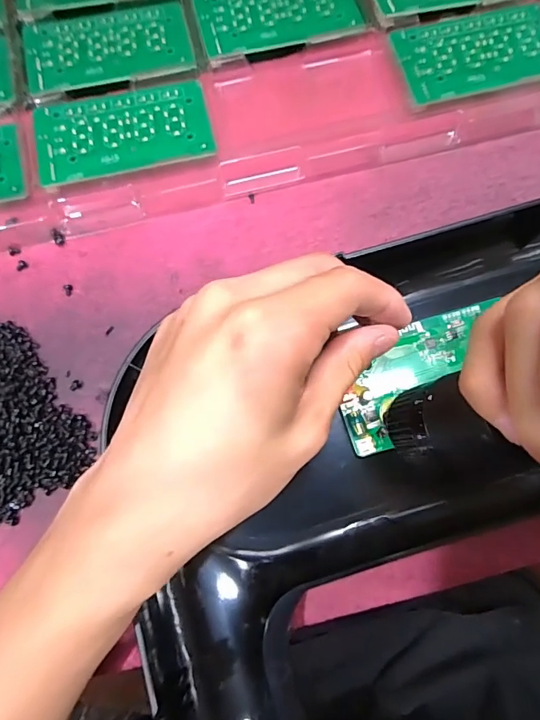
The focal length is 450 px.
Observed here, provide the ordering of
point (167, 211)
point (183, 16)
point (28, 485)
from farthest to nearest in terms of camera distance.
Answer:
point (183, 16) > point (167, 211) > point (28, 485)

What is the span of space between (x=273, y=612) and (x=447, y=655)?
0.804 feet

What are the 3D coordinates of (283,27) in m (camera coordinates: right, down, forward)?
(0.009, -0.220, 0.297)

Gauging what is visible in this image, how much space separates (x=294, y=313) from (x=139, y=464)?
0.229 ft

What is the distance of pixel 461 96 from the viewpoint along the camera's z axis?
281 millimetres

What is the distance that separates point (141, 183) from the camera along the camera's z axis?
0.889ft

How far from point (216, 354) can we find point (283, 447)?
3.9cm

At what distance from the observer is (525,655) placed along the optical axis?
0.369 m

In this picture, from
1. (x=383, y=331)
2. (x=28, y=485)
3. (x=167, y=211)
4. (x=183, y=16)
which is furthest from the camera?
(x=183, y=16)

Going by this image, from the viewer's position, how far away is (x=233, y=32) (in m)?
0.294

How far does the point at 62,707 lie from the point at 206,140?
292 millimetres

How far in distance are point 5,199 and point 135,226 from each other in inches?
3.07

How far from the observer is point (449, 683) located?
14.08 inches

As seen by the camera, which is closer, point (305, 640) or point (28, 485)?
point (28, 485)

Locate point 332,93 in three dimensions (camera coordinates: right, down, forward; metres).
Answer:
(0.041, -0.174, 0.293)

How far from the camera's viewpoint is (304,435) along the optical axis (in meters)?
0.158

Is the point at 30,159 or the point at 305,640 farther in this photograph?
the point at 305,640

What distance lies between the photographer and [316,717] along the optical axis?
0.344 meters

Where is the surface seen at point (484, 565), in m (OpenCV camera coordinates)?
(0.102, 0.097, 0.217)

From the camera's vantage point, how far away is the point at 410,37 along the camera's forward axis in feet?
0.955

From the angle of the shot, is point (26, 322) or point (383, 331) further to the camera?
point (26, 322)

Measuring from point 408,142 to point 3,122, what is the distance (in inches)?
9.95

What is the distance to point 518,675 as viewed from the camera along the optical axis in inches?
14.13
